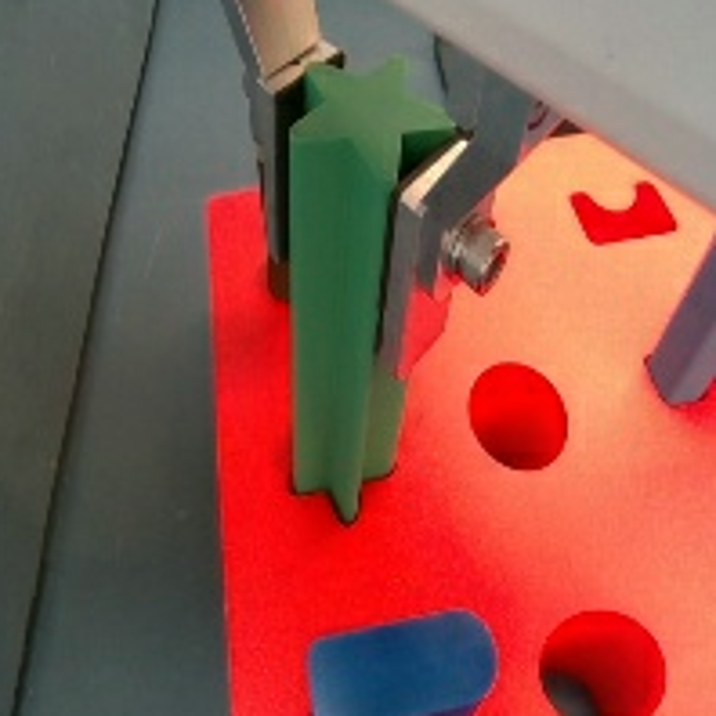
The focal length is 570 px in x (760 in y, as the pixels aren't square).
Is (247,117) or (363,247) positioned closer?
(363,247)

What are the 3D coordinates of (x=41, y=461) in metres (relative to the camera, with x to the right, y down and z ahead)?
(-0.137, 0.033, 0.232)

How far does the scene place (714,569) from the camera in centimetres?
18.0

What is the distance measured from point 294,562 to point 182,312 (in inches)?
6.08

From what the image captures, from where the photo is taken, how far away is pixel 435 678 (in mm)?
118

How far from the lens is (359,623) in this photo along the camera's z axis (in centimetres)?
16.5

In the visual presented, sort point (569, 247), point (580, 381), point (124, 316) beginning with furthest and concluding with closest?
1. point (124, 316)
2. point (569, 247)
3. point (580, 381)

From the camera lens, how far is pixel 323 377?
154mm

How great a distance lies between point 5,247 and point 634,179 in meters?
0.291

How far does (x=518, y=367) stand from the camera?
0.218 meters

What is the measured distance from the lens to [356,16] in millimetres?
432

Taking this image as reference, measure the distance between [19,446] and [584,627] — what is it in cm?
22.1

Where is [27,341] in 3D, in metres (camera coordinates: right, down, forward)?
(-0.151, -0.006, 0.247)

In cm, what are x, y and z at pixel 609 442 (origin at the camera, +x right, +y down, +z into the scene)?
(8.7, 2.2, 20.1)

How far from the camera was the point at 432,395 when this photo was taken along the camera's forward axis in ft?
0.682

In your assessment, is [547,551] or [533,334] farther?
[533,334]

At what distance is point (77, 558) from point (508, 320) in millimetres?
191

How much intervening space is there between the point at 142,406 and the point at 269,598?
13.0 centimetres

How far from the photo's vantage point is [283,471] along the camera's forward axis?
0.606 feet

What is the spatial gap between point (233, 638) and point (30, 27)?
11.67 inches

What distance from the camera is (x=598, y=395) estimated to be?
0.692 feet

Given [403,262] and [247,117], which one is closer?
[403,262]

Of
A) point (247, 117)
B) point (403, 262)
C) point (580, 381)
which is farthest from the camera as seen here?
point (247, 117)
